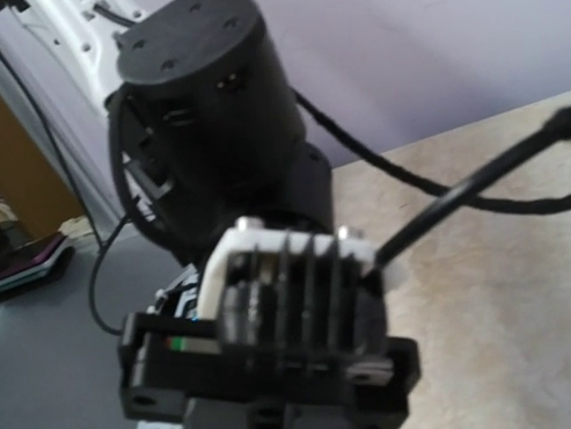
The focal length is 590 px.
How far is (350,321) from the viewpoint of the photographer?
11.1 cm

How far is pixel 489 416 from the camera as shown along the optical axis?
0.372 metres

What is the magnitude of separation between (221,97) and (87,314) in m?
0.554

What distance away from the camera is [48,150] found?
2.443 feet

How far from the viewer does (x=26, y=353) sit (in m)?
0.674

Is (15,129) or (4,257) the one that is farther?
(15,129)

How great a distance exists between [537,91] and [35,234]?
1.481 meters

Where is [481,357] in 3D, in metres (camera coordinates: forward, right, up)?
(0.411, 0.141, -0.103)

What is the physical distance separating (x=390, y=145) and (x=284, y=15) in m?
0.209

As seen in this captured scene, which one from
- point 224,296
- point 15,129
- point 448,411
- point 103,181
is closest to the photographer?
point 224,296

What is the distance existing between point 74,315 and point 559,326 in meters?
0.542

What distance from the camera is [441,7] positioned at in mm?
616

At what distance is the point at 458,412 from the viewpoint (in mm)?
385

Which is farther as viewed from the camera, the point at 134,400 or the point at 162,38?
the point at 162,38

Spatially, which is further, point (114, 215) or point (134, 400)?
point (114, 215)

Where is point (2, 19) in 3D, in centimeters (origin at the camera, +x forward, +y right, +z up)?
(65.4, -34.4, 23.8)

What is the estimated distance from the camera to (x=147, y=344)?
0.180 metres

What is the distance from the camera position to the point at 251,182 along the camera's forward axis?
0.223 m

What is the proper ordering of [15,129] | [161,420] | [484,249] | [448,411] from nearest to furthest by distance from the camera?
[161,420], [448,411], [484,249], [15,129]

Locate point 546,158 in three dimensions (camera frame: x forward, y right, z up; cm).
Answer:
(54.2, 25.1, 5.3)

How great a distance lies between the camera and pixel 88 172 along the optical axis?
2.565 feet

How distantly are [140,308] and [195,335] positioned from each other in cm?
48.1

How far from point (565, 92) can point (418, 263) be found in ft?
0.912
